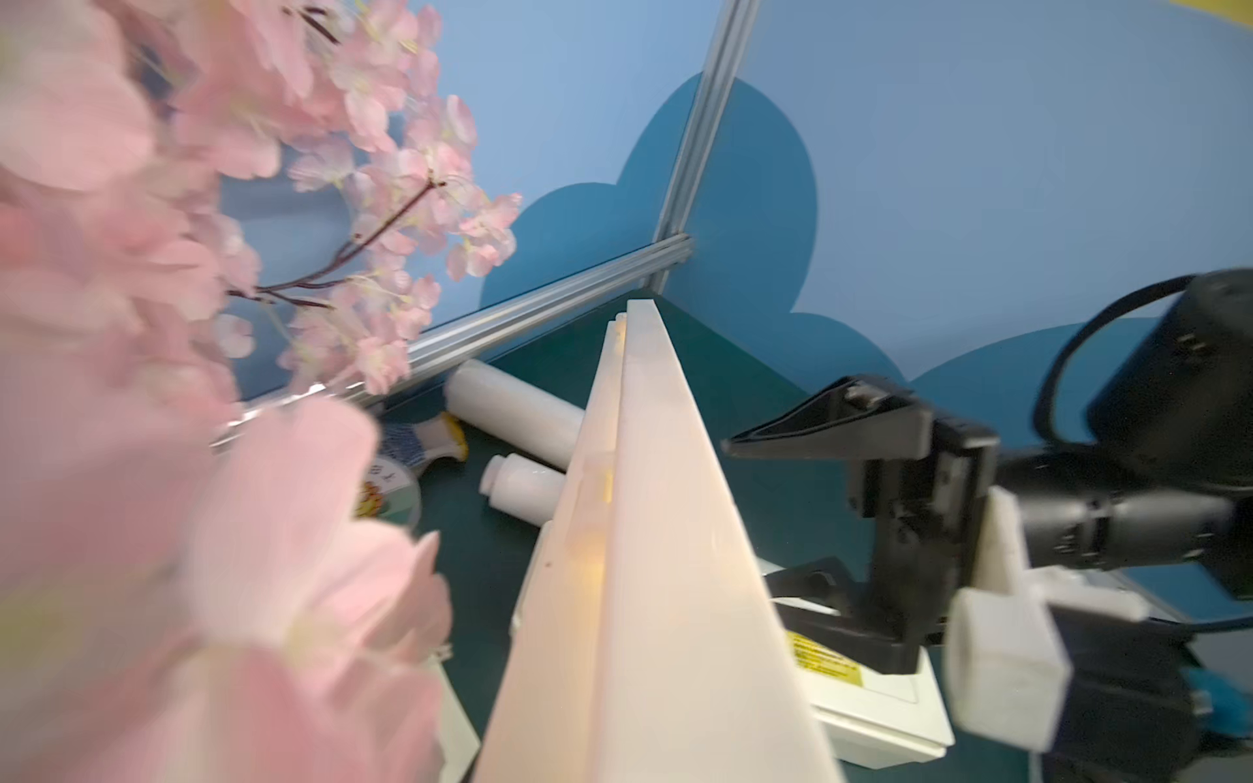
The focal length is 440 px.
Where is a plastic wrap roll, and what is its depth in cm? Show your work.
Location: (515, 412)
Edges: (500, 438), (526, 383)
Size in pixels = sqrt((526 - 500)^2 + (438 - 383)^2) = 61 px
Real size: about 6.1 cm
Depth = focal length * real size / size in pixels = 440 * 6.1 / 61 = 44.0 cm
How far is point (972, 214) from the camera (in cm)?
54.7
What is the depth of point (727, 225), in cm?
71.5
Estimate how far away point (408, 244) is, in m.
0.27
